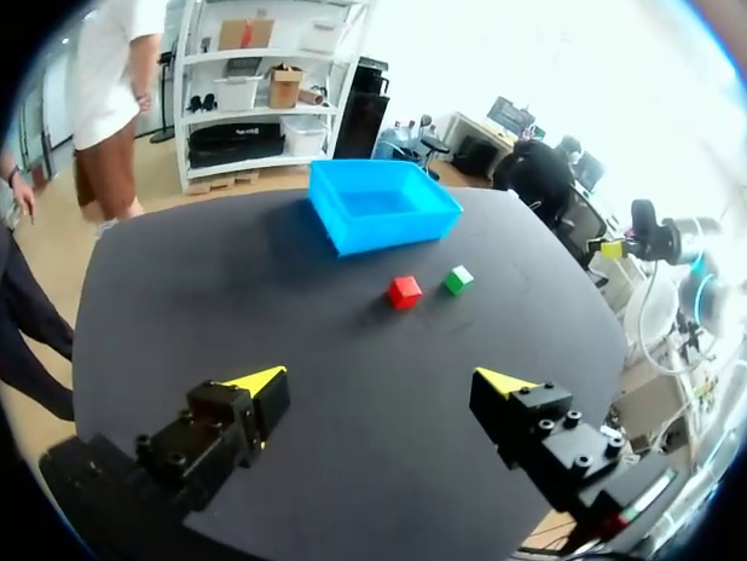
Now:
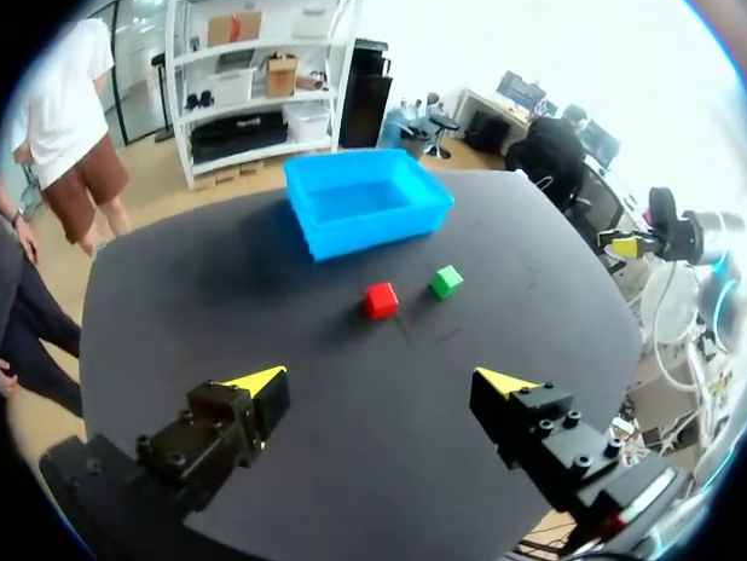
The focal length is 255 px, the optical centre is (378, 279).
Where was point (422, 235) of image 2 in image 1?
[432, 240]
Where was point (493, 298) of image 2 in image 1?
[497, 298]
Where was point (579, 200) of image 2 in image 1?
[563, 221]
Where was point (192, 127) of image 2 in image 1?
[192, 130]
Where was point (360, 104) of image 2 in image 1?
[356, 122]
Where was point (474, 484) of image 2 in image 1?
[497, 464]
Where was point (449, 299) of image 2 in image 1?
[461, 295]
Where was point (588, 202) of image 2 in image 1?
[571, 223]
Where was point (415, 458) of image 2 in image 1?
[444, 440]
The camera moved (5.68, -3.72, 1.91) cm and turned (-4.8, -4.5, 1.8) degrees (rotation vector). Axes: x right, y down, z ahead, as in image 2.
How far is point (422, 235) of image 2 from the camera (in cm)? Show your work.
In image 1: (432, 240)
Lens distortion: small
With the camera's turn undone = (432, 240) rotated by (4.8, 4.5, -1.8) degrees = (453, 215)
Parallax in x = 453 - 422 = 31 px
Pixels from centre = 453 - 378 = 75 px
Depth = (focal length · move right - pixels from centre · move ahead) / parallax = (255 · 5.68 - 75 · 1.91) / 31 = (1448.4 - 143.25) / 31 = 1305.15 / 31 = 42.1 cm
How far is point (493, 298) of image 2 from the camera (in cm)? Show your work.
In image 1: (497, 298)
Lens distortion: too large to triangulate
Estimated depth ≈ 37.0 cm
